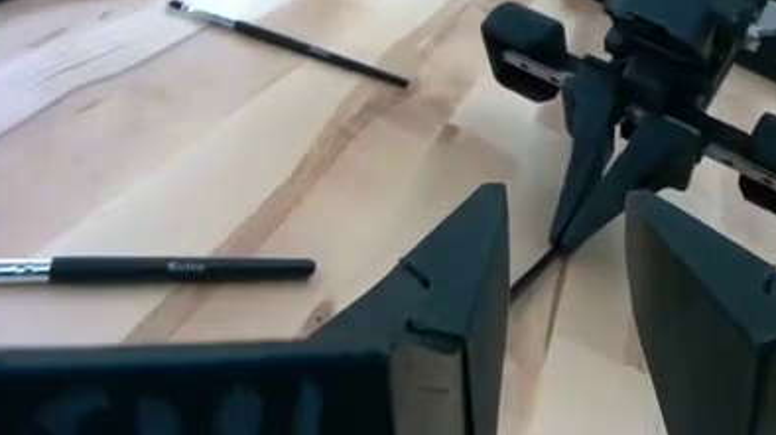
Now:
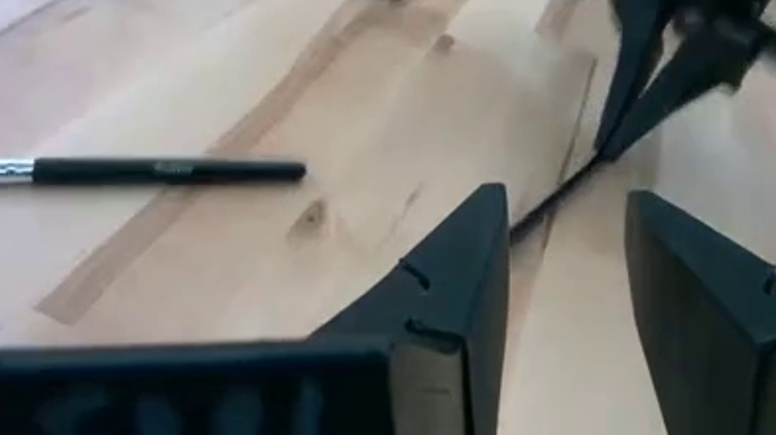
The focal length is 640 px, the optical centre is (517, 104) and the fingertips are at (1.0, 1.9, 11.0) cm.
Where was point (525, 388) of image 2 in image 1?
out of view
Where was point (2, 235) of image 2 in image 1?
[16, 338]
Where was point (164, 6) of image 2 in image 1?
[177, 97]
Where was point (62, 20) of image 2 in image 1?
[77, 112]
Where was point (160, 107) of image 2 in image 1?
[172, 202]
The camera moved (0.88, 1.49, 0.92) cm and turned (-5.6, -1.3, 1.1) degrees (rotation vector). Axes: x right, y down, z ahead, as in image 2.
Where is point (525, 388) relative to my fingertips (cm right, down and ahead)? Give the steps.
Match in image 1: out of view, so can't triangulate
Estimated depth ~ 20.3 cm
Right of the camera = (x - centre x) * depth / focal length = (525 - 517) * 20.3 / 640 = 0.3 cm
Down from the camera = (y - centre y) * depth / focal length = (388 - 104) * 20.3 / 640 = 9.0 cm
From the fingertips = (right, down, depth) - fingertips = (0.3, 9.0, 20.3) - (1.0, 1.9, 11.0) = (-0.7, 7.1, 9.3) cm
Is that point where the fingertips would close? no
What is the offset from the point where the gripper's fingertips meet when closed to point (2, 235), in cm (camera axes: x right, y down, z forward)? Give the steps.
Match in image 1: (16, 338)
Lens distortion: small
With the camera's turn undone = (16, 338) rotated by (5.6, 1.3, -1.1) degrees = (57, 275)
Parallax in x = 57 - 2 = 55 px
Pixels from centre = 57 - 517 = -460 px
Depth = (focal length * move right - pixels from centre * move ahead) / parallax = (640 * 0.88 - (-460) * 0.92) / 55 = (563.2 - (-423.2)) / 55 = 986.4 / 55 = 17.9 cm
Right of the camera ~ -14.6 cm
Down from the camera ~ 3.7 cm
From the fingertips = (right, down, depth) - fingertips = (-14.6, 3.7, 17.9) - (1.0, 1.9, 11.0) = (-15.6, 1.8, 6.9) cm
Is that point where the fingertips would close? no
